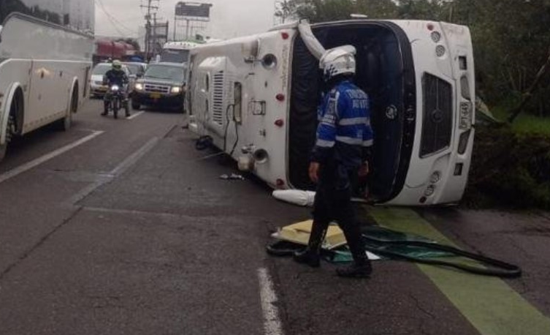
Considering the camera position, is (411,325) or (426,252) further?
(426,252)

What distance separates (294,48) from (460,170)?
8.11ft

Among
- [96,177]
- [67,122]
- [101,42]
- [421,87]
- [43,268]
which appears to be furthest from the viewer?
[101,42]

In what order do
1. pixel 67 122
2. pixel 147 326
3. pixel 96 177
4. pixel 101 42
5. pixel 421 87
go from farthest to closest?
pixel 101 42 → pixel 67 122 → pixel 96 177 → pixel 421 87 → pixel 147 326

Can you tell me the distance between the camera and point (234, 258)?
7.46 metres

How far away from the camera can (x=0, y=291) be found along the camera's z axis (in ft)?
19.6

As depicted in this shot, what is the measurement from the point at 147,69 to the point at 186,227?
20.4m

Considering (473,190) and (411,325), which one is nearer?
(411,325)

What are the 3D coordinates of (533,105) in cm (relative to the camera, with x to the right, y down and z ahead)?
(539, -129, 1742)

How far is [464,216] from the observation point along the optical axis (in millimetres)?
10456

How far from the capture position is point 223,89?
12800 mm

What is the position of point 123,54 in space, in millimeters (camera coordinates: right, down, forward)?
(-13042, -9725, 70759)

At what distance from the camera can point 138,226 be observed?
853 cm

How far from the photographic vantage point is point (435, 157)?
9763mm

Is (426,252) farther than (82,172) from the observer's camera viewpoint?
No

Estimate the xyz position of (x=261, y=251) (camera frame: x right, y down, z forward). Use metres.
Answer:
(-0.12, 0.78, 7.79)

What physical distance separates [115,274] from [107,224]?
1942mm

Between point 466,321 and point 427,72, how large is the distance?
4.19 m

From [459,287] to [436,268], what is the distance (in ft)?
1.90

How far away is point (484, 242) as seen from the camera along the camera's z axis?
9.01 metres

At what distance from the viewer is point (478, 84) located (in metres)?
18.4

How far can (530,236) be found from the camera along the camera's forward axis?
948 centimetres

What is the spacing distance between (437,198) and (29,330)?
5.93m
